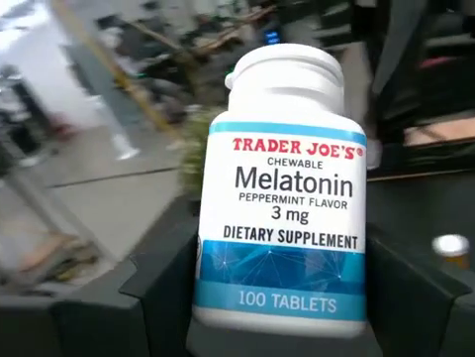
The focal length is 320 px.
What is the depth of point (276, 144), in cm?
8.7
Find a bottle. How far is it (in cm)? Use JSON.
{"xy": [278, 287], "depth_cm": 7.8}
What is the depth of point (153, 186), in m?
3.166
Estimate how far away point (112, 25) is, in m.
4.035
